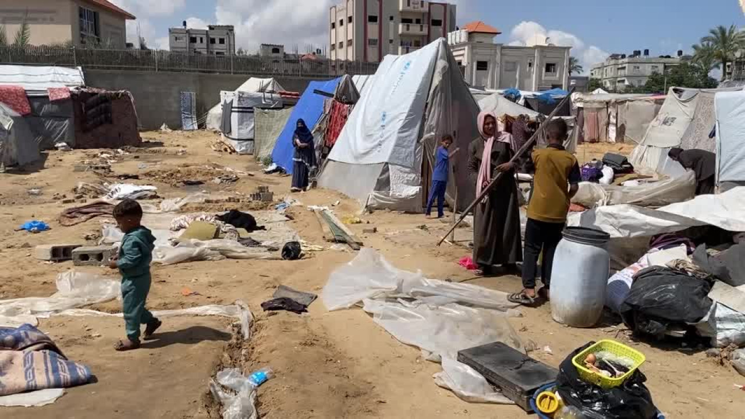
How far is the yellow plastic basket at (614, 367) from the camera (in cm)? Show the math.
Edges: (570, 360), (645, 360)
Actual size ≈ 37.9 cm
Apparent size = 645 − 570 = 75 px
Focal length ≈ 560 px
Distance = focal length × actual size / apparent size = 560 × 37.9 / 75 = 283.0 cm
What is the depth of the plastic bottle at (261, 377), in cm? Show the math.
Edges: (249, 382), (270, 370)
Actual size ≈ 14.8 cm
Apparent size = √((270 − 249)² + (382 − 370)²) = 24 px
Distance = focal length × actual size / apparent size = 560 × 14.8 / 24 = 345.3 cm
